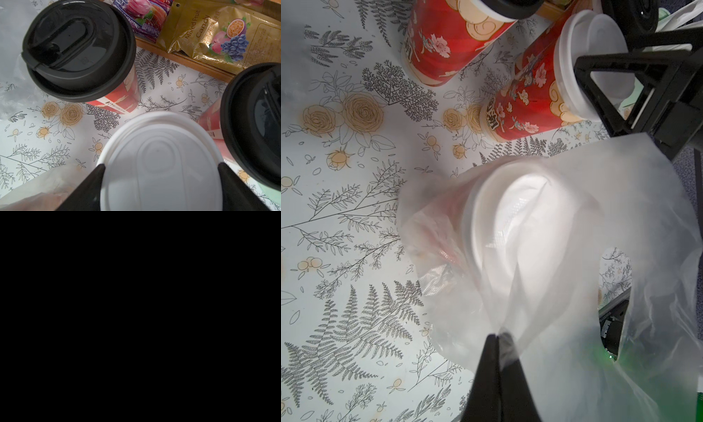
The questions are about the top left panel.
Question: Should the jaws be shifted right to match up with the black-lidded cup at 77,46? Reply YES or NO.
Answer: NO

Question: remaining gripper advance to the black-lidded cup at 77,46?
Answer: approx. 0.047 m

